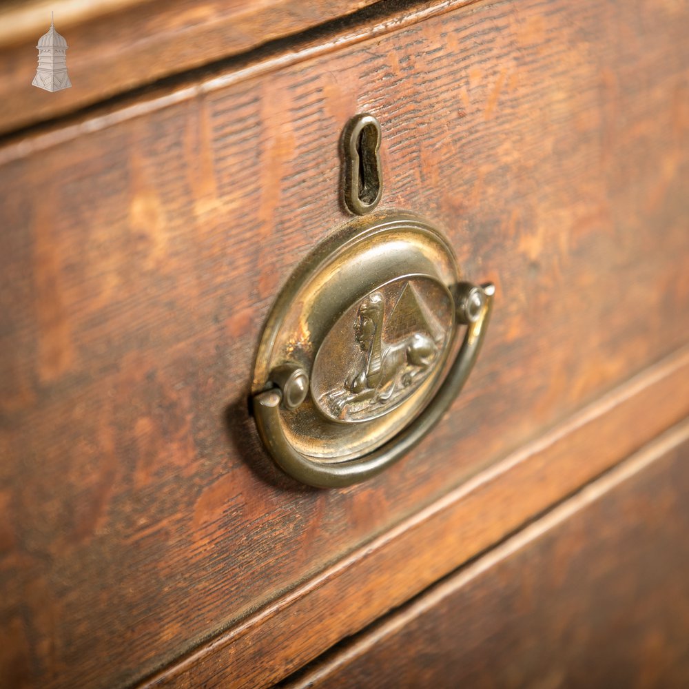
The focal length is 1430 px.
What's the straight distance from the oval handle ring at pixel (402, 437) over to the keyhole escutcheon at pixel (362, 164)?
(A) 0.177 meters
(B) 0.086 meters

(B) 0.086 meters

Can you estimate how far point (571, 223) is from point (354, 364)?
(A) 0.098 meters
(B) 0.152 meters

(A) 0.098 meters

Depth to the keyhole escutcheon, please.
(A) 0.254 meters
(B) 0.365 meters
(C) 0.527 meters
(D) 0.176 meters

(B) 0.365 meters

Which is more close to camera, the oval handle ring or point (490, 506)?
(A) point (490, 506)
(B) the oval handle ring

(B) the oval handle ring

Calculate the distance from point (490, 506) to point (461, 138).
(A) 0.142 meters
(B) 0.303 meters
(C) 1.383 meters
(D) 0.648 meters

(A) 0.142 meters

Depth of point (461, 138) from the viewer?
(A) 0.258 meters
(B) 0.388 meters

(B) 0.388 meters

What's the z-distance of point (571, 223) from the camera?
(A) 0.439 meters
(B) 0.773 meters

(A) 0.439 meters

